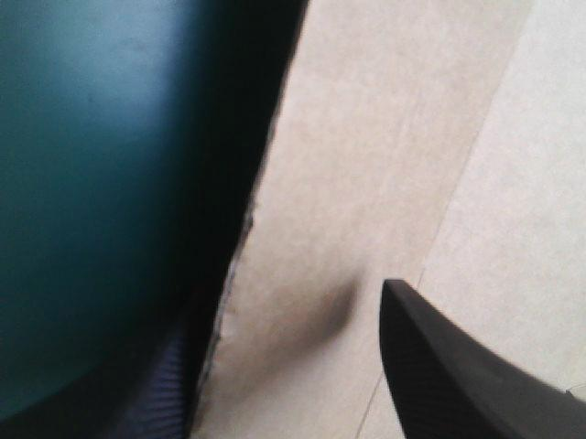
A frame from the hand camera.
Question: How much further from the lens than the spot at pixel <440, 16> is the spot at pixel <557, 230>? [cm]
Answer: The spot at pixel <557, 230> is farther by 9.7cm.

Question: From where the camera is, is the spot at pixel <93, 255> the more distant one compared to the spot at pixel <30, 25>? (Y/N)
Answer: Y

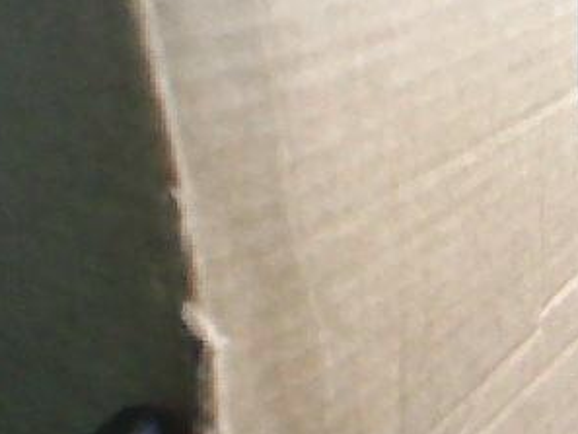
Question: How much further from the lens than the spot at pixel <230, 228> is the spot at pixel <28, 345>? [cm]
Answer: The spot at pixel <28, 345> is farther by 2.1cm.

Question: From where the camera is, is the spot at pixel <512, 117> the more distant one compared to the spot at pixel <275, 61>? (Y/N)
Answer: Y

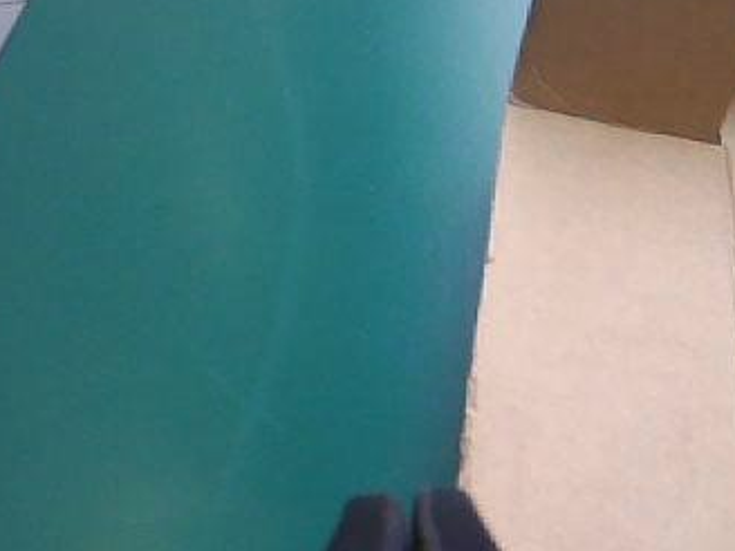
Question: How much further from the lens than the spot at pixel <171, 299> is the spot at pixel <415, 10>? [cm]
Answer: The spot at pixel <415, 10> is farther by 14.7cm.

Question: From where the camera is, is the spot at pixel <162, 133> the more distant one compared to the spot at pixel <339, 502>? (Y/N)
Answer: Y

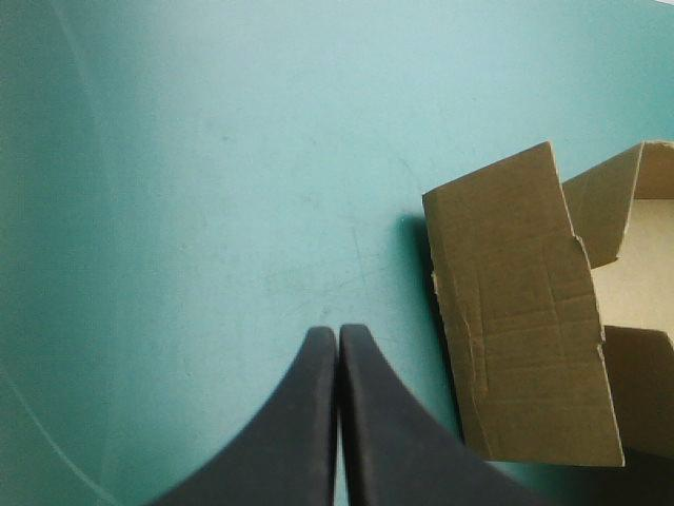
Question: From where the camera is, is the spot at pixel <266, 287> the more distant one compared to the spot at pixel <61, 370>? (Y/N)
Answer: Y

